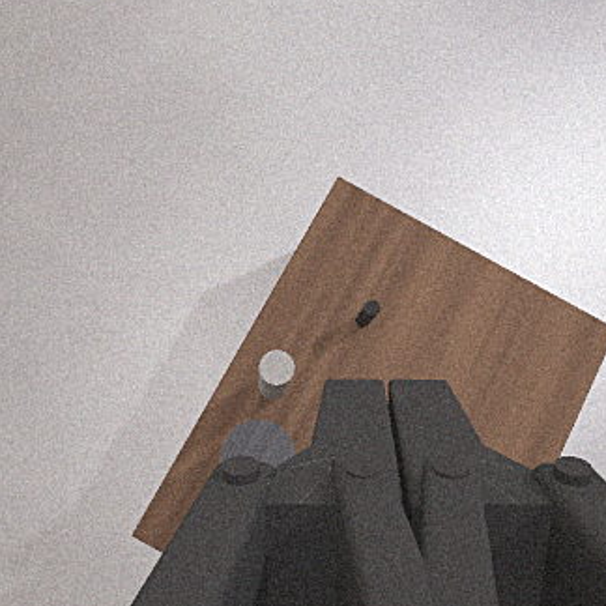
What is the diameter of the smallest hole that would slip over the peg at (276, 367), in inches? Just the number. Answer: 0.3
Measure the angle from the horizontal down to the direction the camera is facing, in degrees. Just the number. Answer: 77
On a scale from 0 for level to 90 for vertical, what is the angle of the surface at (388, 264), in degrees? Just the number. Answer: 0
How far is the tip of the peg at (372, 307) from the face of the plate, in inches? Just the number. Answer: 0.7
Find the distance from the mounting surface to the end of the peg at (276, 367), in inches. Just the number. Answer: 1.7
